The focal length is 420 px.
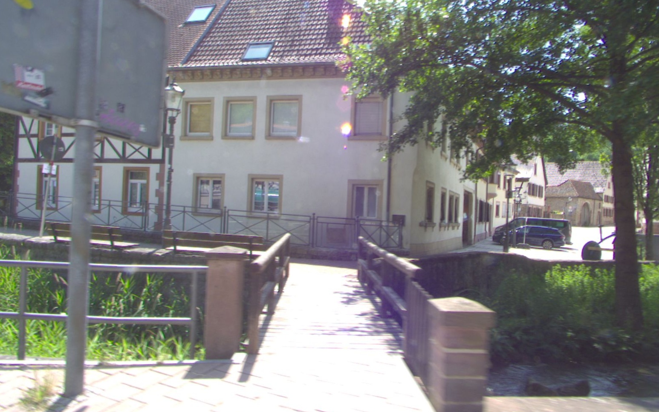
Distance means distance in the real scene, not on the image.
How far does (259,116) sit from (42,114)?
13.2m

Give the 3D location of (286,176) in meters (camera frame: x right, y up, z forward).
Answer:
(-1.60, 1.04, 15.56)

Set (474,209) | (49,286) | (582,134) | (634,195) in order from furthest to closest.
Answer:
1. (474,209)
2. (582,134)
3. (634,195)
4. (49,286)

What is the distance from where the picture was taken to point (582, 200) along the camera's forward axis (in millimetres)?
67455

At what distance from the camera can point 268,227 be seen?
12613 millimetres

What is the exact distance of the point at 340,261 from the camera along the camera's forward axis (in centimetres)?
1169

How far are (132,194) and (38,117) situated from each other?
16.0m

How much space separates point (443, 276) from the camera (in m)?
11.6

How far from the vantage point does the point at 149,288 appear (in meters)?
8.47

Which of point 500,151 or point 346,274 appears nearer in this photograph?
point 346,274

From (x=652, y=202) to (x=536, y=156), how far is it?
9013mm

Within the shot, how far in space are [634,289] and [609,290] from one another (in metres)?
2.35

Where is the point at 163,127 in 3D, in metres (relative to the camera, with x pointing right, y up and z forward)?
(-1.66, 0.76, 4.25)

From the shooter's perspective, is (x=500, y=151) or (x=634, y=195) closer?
(x=634, y=195)

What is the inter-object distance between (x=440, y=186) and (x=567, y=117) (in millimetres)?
6059

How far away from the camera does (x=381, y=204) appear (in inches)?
575

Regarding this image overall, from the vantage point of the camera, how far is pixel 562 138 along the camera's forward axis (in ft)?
48.2

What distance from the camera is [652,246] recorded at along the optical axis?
63.8 feet

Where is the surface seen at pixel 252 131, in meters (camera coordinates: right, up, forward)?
(-2.95, 2.77, 16.19)

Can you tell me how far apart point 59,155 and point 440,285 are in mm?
10374

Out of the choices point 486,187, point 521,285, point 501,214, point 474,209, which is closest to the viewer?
point 521,285

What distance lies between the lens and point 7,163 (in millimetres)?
20648
